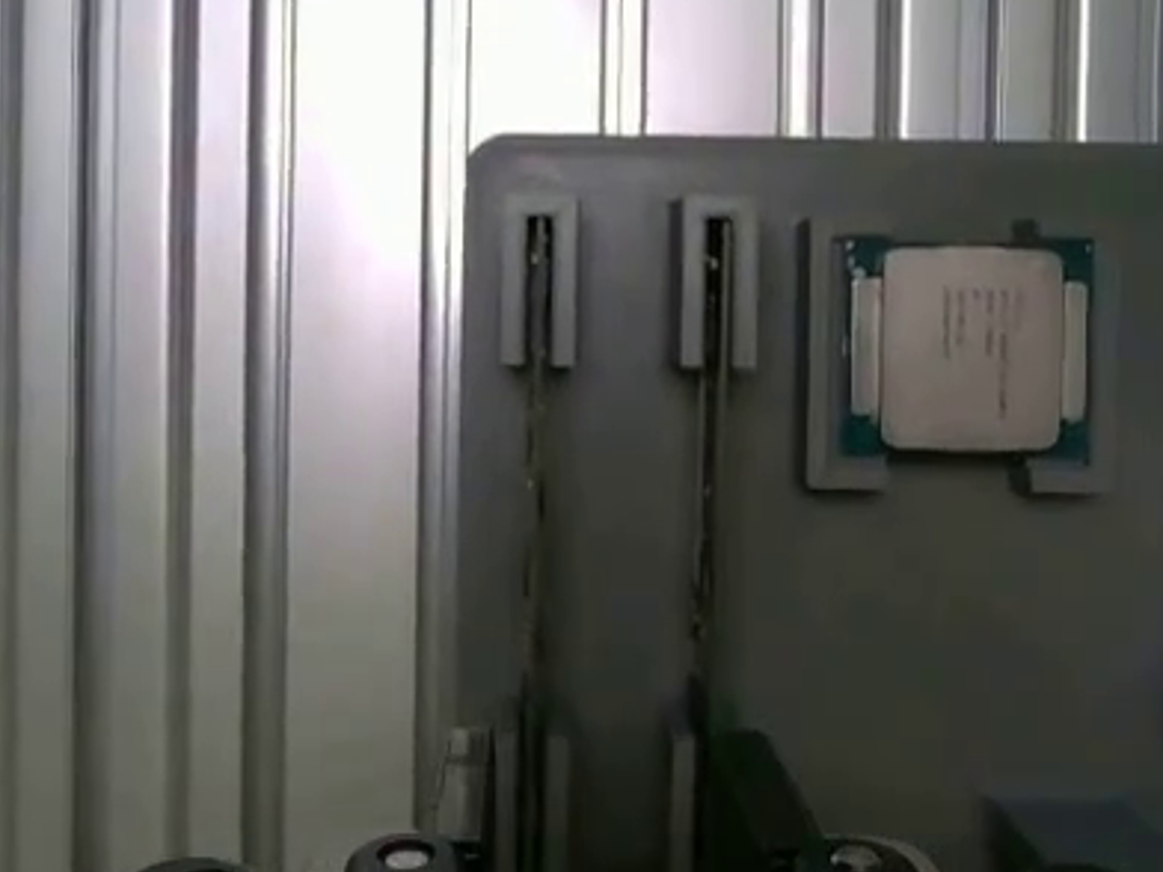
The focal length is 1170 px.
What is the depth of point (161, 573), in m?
0.267
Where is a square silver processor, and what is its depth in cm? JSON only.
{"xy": [968, 339], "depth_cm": 24.0}
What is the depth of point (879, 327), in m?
0.241
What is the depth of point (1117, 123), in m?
0.260
